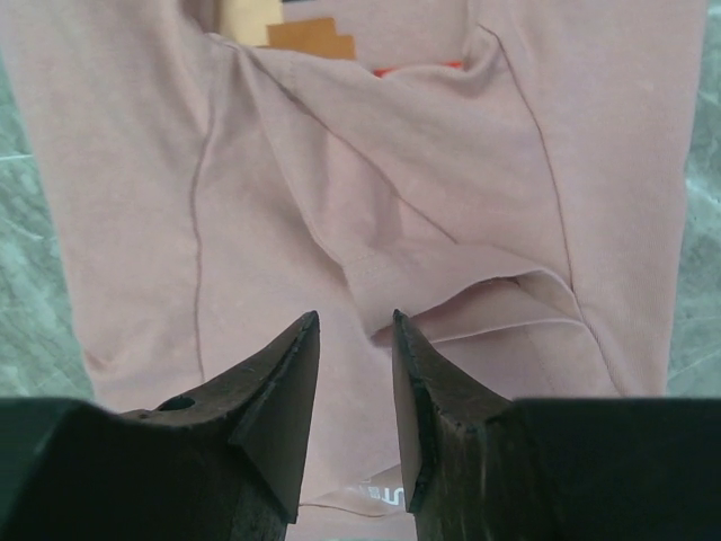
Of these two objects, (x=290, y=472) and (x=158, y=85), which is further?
(x=158, y=85)

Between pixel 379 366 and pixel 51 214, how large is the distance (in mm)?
169

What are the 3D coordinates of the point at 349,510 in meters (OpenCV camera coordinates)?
(-0.011, 0.134, 0.243)

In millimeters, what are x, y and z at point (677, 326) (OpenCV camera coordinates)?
(140, 26, 199)

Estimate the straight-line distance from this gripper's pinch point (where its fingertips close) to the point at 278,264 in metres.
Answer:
0.059

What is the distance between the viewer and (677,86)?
16.2cm

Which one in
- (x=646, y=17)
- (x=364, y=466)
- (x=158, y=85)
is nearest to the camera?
(x=646, y=17)

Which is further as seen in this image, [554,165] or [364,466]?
[364,466]

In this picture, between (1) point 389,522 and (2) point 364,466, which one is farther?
(1) point 389,522

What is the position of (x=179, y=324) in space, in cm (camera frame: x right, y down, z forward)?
(-9.2, 2.7, 21.3)

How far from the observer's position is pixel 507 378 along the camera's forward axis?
201 mm

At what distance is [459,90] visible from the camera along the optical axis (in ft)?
0.557

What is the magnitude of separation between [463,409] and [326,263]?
12.5 cm

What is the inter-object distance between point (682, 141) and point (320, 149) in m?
0.141

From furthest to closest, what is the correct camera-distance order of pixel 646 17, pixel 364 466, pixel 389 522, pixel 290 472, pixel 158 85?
pixel 389 522
pixel 364 466
pixel 158 85
pixel 646 17
pixel 290 472

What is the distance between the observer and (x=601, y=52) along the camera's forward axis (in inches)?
6.27

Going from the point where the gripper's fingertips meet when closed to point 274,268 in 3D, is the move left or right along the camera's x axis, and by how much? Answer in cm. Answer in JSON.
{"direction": "left", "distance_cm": 3.6}

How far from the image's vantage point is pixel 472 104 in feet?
0.558

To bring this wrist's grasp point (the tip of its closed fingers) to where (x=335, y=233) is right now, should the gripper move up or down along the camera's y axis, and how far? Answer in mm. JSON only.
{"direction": "up", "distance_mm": 32}

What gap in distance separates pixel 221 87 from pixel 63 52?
0.069m

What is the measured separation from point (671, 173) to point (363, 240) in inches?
4.94

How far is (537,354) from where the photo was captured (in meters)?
0.198

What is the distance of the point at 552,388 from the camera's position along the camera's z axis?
20.0 cm

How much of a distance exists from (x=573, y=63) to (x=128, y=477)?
0.593ft

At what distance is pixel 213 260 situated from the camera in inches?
7.84

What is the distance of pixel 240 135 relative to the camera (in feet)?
0.612

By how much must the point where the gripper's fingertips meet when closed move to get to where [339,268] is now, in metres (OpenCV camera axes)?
(-0.007, -0.018, 0.040)
